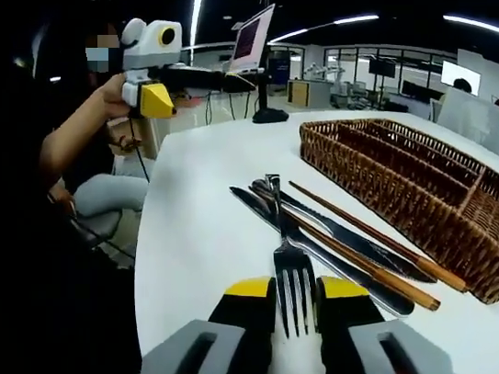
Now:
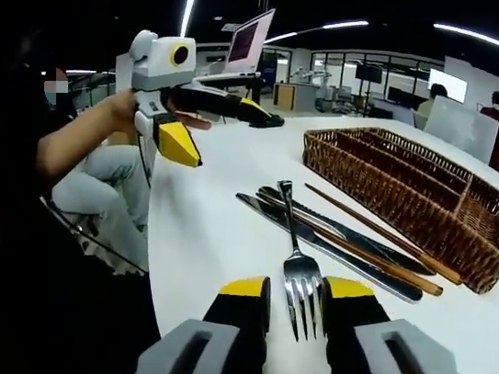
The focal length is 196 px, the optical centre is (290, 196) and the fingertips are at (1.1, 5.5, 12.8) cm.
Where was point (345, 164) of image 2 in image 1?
[339, 156]
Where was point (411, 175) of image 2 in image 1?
[414, 167]
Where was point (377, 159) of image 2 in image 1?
[378, 150]
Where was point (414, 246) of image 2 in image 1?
[412, 248]
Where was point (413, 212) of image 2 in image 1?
[411, 208]
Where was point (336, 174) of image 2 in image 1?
[332, 166]
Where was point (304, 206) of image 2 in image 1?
[296, 200]
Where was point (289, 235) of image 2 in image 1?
[279, 233]
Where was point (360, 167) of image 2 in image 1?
[353, 158]
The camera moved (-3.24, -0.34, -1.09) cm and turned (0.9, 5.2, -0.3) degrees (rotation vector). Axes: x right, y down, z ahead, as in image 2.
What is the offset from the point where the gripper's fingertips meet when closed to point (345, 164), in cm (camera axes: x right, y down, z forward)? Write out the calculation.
In image 1: (339, 156)
Lens distortion: small
Without the rotation = (339, 156) rotated by (-0.9, -5.2, 0.3) degrees = (321, 160)
Disparity in x = 321 - 345 = -24 px
Pixels from centre = 321 - 290 = 31 px
Depth = (focal length * move right - pixels from centre * move ahead) / disparity = (196 * (-3.24) - 31 * (-1.09)) / (-24) = (-635.04 - (-33.79)) / (-24) = -601.25 / (-24) = 25.1 cm
Right of the camera ≈ 7.4 cm
Down from the camera ≈ -4.2 cm
Offset = (right, down, depth) - fingertips = (7.4, -4.2, 25.1) - (1.1, 5.5, 12.8) = (6.3, -9.7, 12.3) cm
Between the fingers? no
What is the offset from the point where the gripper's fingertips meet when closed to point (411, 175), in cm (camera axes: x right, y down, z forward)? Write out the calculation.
In image 1: (414, 167)
Lens distortion: noticeable, but triangulation still works here
Without the rotation = (414, 167) rotated by (-0.9, -5.2, 0.3) degrees = (390, 172)
Disparity in x = 390 - 411 = -21 px
Pixels from centre = 390 - 290 = 100 px
Depth = (focal length * move right - pixels from centre * move ahead) / disparity = (196 * (-3.24) - 100 * (-1.09)) / (-21) = (-635.04 - (-109)) / (-21) = -526.04 / (-21) = 25.0 cm
Right of the camera ≈ 18.0 cm
Down from the camera ≈ -3.1 cm
Offset = (right, down, depth) - fingertips = (18.0, -3.1, 25.0) - (1.1, 5.5, 12.8) = (16.9, -8.6, 12.2) cm
Between the fingers? no
